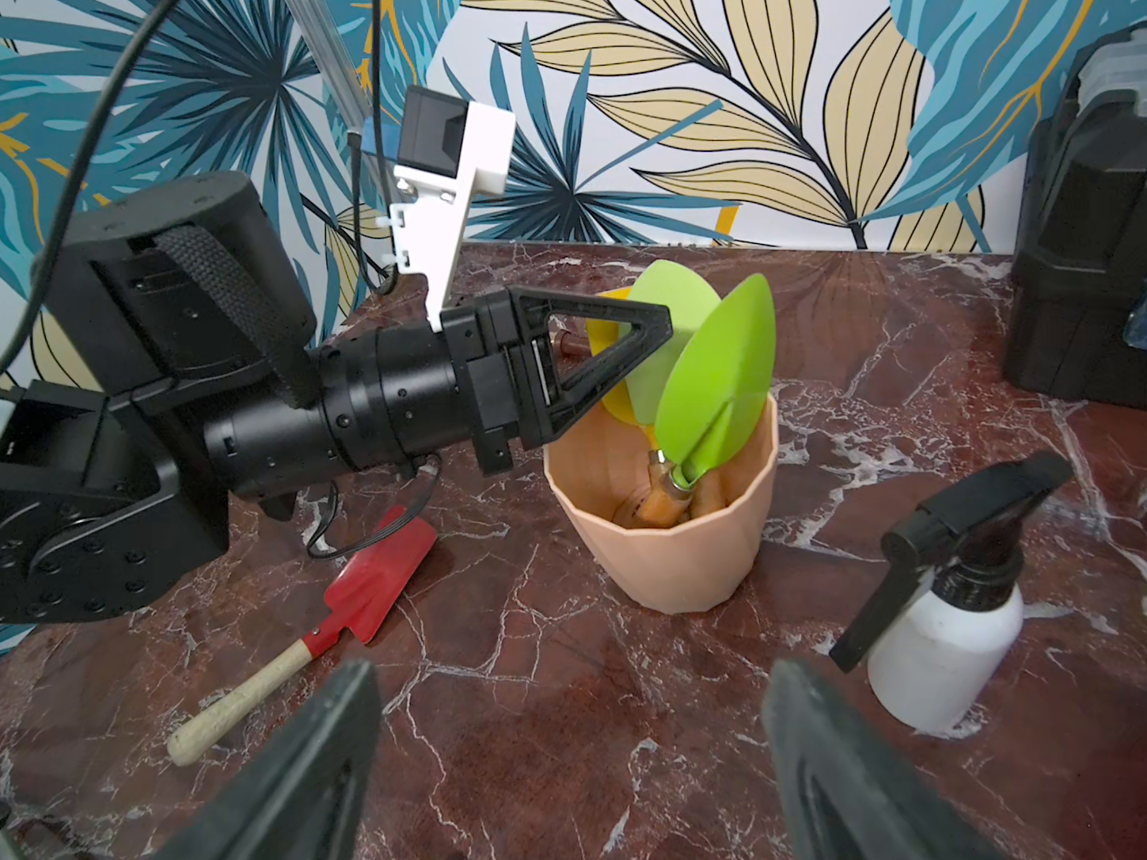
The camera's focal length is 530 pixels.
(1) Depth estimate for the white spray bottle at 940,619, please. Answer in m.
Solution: 0.223
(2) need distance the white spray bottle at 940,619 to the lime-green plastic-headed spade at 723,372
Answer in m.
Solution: 0.132
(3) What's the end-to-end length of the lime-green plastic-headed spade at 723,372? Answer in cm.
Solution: 11.3
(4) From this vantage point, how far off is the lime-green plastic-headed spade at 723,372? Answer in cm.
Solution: 26.1
